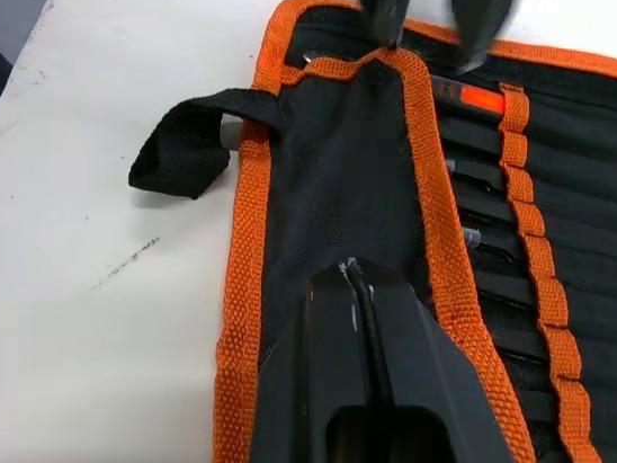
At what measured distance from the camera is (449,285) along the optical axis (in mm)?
115

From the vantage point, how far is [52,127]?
0.405 ft

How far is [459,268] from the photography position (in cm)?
11.6

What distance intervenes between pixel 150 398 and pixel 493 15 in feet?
0.450

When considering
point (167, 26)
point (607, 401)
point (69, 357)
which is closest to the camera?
point (69, 357)

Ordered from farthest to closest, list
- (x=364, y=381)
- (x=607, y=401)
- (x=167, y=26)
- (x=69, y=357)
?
(x=167, y=26)
(x=607, y=401)
(x=69, y=357)
(x=364, y=381)

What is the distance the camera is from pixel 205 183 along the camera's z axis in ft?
0.412

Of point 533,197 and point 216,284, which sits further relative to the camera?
point 533,197

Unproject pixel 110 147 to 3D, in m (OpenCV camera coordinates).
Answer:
(-0.056, -0.024, 0.126)

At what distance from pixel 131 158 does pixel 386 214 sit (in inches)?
2.96

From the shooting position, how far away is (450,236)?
0.123 m

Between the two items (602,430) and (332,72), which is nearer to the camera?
(602,430)

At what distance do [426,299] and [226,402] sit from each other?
0.056 m

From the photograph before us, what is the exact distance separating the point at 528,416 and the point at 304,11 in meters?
0.154

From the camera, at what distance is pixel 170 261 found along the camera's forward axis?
0.113 m

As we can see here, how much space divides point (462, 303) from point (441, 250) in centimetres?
1.7

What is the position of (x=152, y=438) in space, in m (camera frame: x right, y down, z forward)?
(-0.033, 0.044, 0.092)

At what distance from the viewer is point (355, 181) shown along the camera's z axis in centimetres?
13.6

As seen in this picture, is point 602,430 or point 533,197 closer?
point 602,430

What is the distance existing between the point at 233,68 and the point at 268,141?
0.117 feet

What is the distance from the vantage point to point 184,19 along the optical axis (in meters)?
0.160

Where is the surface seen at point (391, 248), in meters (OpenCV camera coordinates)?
(0.023, 0.005, 0.125)

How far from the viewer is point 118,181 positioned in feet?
0.396
